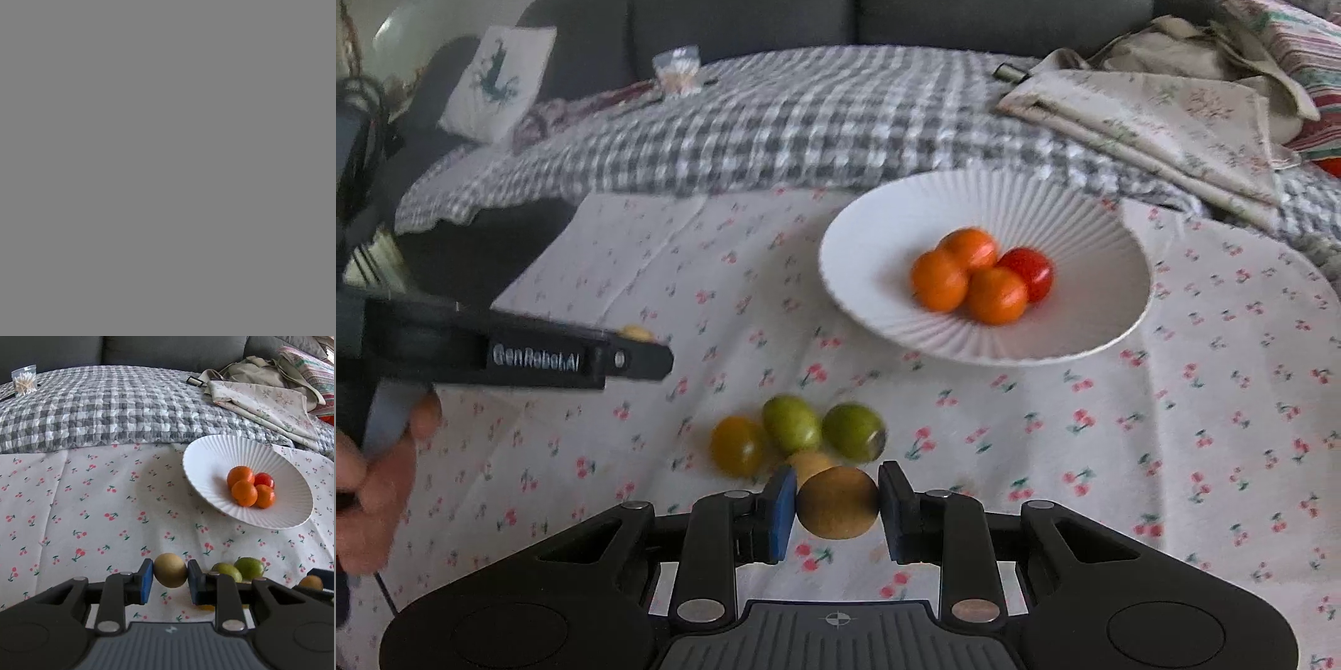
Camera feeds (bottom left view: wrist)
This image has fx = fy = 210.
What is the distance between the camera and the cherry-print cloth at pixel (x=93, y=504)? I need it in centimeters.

roughly 27.5 centimeters

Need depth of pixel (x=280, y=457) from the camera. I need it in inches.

roughly 13.7 inches

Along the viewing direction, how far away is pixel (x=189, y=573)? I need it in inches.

roughly 5.1 inches

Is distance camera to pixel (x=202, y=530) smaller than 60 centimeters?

yes

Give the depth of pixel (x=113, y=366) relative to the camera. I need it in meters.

roughly 0.656 meters

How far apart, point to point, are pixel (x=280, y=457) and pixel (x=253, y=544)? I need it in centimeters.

roughly 19.3 centimeters

